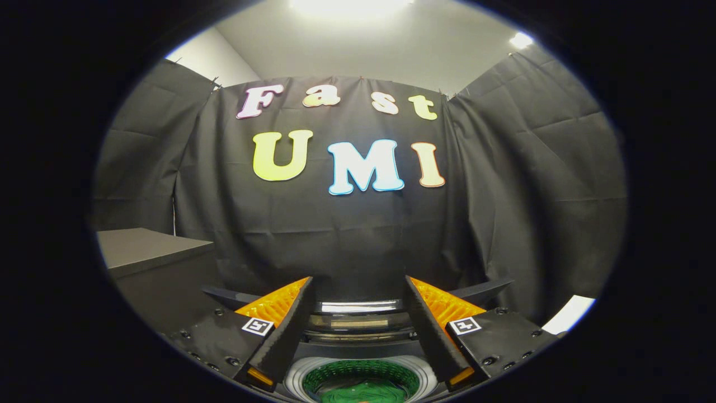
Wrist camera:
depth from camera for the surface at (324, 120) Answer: 86.5 centimetres
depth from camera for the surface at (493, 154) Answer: 77.0 centimetres
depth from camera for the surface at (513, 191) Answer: 65.6 centimetres
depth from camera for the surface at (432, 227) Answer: 87.5 centimetres
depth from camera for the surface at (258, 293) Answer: 70.6 centimetres
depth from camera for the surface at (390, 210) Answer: 82.5 centimetres
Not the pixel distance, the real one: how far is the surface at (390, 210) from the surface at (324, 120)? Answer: 64.2 centimetres
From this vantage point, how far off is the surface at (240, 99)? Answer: 75.0 centimetres
